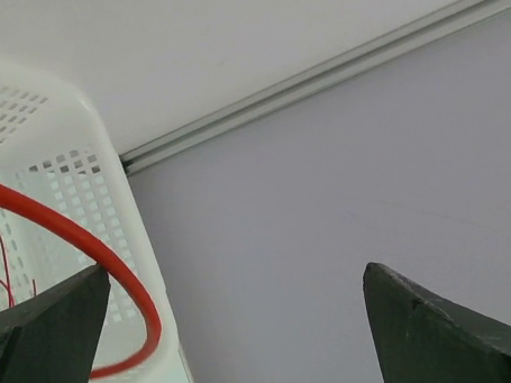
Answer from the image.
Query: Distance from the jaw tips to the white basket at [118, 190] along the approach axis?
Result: Roughly 19.2 cm.
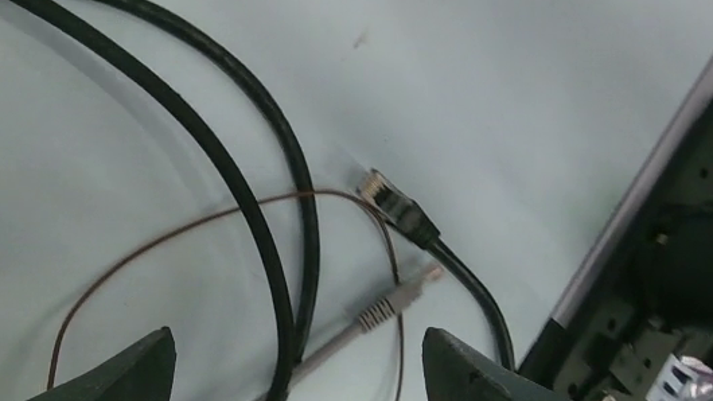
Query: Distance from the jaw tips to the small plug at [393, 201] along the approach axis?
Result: Roughly 7.5 cm.
